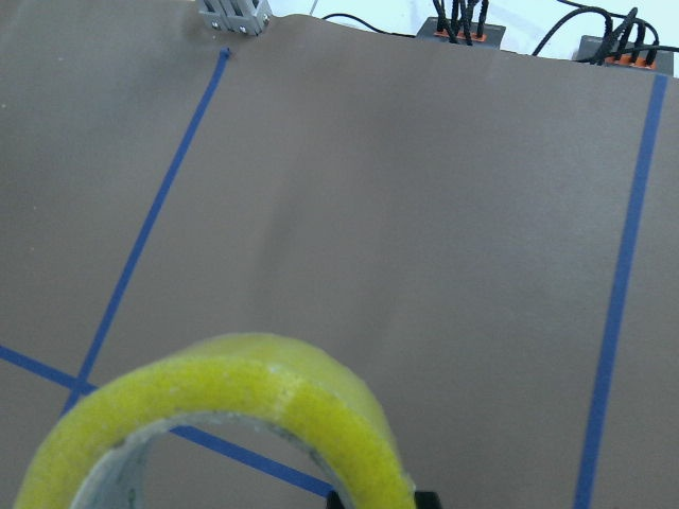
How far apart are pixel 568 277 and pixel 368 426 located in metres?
0.312

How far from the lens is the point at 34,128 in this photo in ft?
1.720

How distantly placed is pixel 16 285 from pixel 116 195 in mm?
125

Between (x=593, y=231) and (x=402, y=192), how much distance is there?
15.3cm

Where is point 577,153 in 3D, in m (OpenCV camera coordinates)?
(0.197, -0.082, 0.405)

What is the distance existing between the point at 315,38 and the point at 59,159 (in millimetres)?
290

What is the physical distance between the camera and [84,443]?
108 millimetres

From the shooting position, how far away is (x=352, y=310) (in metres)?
0.395

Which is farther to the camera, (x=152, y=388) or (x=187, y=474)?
(x=187, y=474)

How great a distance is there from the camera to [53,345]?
43.3 centimetres

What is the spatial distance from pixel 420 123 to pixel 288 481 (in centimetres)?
31.7

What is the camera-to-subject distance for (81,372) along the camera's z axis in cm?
41.9

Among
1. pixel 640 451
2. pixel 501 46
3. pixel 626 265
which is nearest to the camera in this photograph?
pixel 640 451

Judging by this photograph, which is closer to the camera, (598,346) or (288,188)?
(598,346)

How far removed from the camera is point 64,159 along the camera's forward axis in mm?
502

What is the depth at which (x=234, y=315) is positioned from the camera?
16.20 inches

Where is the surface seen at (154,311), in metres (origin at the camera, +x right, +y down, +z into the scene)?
(-0.161, 0.051, 0.426)

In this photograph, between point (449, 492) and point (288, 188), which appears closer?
point (449, 492)

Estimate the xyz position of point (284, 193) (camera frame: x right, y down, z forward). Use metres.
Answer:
(-0.050, -0.053, 0.442)

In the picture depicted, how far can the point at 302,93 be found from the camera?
47.5 cm

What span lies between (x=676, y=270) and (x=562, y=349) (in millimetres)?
103

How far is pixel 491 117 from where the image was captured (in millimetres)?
430

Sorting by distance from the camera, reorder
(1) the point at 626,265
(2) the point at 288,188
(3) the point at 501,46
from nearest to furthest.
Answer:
(1) the point at 626,265
(2) the point at 288,188
(3) the point at 501,46
